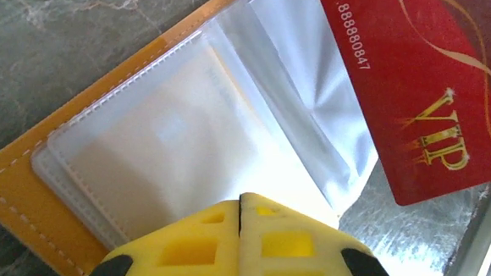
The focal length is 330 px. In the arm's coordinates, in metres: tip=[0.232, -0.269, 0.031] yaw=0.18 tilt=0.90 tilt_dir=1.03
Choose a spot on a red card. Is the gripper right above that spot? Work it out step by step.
Red card: at (423, 47)
Spot straight below the gripper: (209, 204)
Offset right in the picture ≈ 0.031 m
Offset up in the picture ≈ 0.044 m
Picture right, in the arm's axes = (cos(yaw), sin(yaw)) = (cos(0.18), sin(0.18)) = (0.984, 0.179)
Picture up, in the arm's axes = (-sin(yaw), cos(yaw)) = (-0.179, 0.984)
Move = offset right · picture right + offset up · picture up = 0.031 · (0.984, 0.179) + 0.044 · (-0.179, 0.984) = (0.023, 0.049) m
Target = tip + move = (0.232, -0.269) + (0.023, 0.049) = (0.255, -0.220) m
Length of the move = √(0.023² + 0.049²) = 0.054 m
Lined up (within 0.02 m)? 0.054 ≥ 0.02, so no
